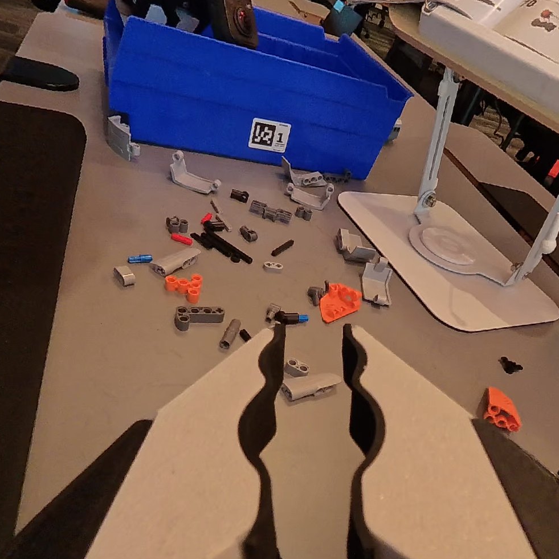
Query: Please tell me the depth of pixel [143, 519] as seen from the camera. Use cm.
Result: 6.8 cm.
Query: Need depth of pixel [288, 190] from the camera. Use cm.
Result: 48.9 cm.
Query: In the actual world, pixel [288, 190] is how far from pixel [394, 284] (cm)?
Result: 15.1 cm.
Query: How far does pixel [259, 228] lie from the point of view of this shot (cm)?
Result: 42.6 cm.
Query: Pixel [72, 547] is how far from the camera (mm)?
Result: 64 mm.
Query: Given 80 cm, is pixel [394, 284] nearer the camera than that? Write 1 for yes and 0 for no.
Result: 1
